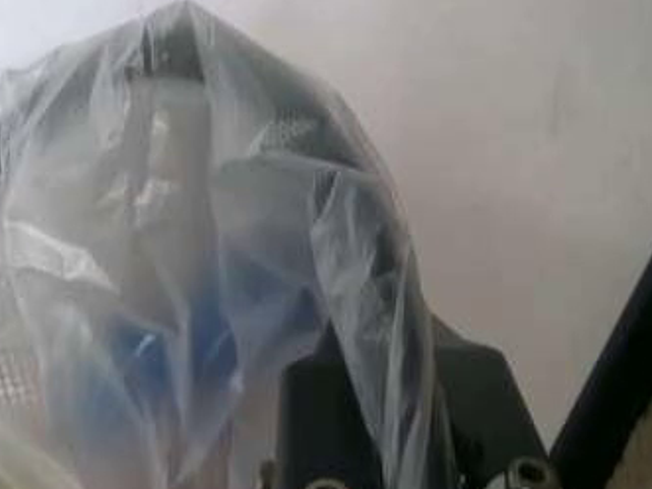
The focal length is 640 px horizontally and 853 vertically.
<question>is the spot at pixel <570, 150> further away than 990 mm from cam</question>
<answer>no</answer>
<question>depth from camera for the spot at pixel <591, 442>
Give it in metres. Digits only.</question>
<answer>0.448</answer>
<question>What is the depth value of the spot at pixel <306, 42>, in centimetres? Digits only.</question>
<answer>36.0</answer>
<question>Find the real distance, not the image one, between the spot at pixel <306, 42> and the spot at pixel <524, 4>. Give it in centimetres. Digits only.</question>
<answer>13.1</answer>
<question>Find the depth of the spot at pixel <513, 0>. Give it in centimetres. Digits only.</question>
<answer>38.6</answer>
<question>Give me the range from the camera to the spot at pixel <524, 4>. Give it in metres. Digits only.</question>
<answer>0.388</answer>
